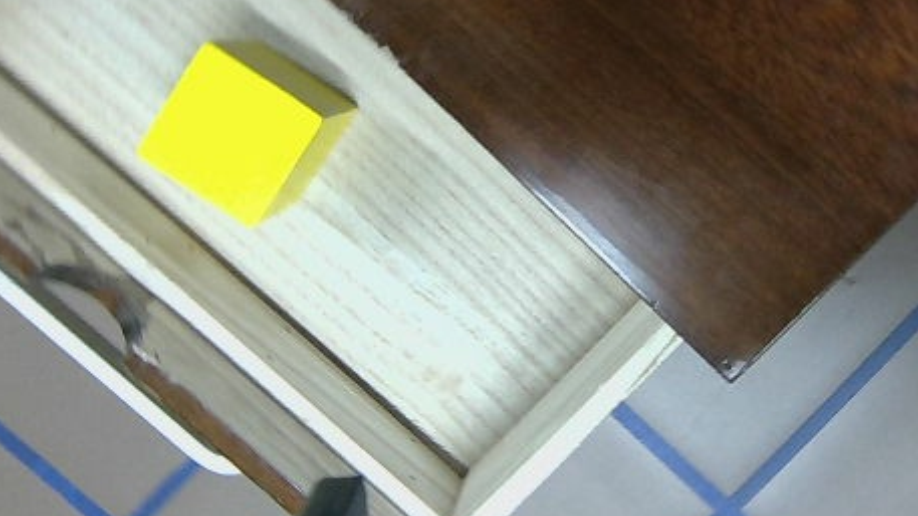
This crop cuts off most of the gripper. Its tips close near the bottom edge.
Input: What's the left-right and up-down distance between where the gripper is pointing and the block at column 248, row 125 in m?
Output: 0.129 m to the left and 0.049 m up
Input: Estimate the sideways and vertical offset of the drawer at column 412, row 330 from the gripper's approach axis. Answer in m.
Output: 0.081 m to the left and 0.041 m down
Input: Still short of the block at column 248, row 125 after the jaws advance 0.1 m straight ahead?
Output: yes
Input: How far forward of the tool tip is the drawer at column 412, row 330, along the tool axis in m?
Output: 0.228 m
